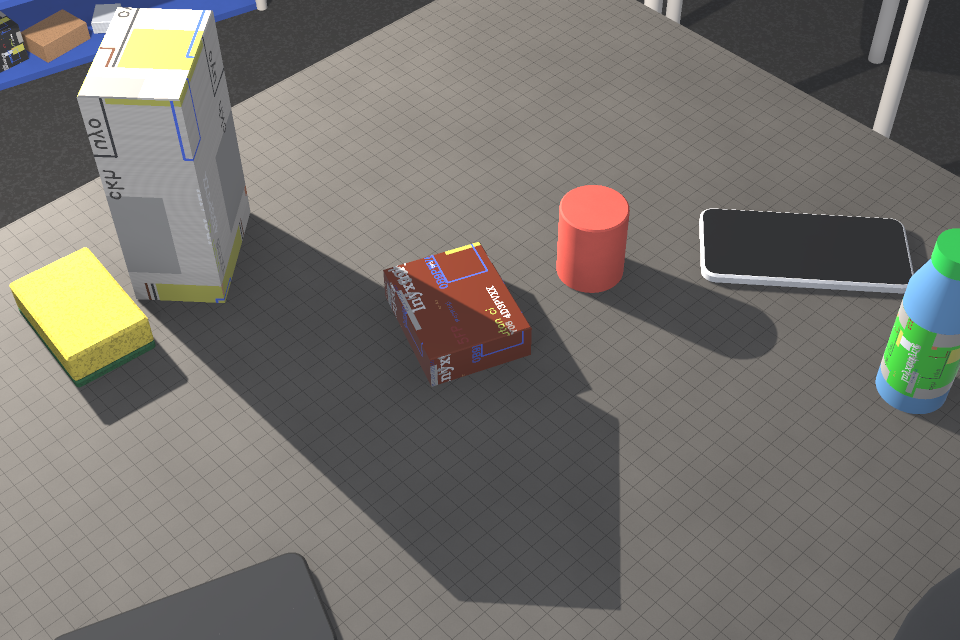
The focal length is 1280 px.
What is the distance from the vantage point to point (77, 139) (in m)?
2.222

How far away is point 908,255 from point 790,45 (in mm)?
1603

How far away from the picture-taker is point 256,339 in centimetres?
85.1

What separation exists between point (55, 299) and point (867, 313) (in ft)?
1.772

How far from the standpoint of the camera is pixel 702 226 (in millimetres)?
911

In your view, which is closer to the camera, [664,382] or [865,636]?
[865,636]

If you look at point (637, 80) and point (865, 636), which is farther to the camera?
point (637, 80)

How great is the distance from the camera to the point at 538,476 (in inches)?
30.46

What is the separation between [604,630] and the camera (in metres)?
0.703

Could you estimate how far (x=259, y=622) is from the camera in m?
0.699

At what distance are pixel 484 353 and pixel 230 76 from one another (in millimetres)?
1658

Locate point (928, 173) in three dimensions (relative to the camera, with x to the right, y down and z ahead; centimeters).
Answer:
(33.7, -11.0, 96.0)

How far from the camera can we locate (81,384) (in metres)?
0.821

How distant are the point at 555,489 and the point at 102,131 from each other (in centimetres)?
34.6

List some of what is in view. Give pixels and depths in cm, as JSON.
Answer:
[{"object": "box", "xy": [168, 152], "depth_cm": 77.6}]

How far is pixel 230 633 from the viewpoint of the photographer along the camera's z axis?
694 mm

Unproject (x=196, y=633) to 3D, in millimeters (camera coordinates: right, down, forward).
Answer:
(-154, 170, 694)

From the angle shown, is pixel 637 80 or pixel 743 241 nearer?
pixel 743 241
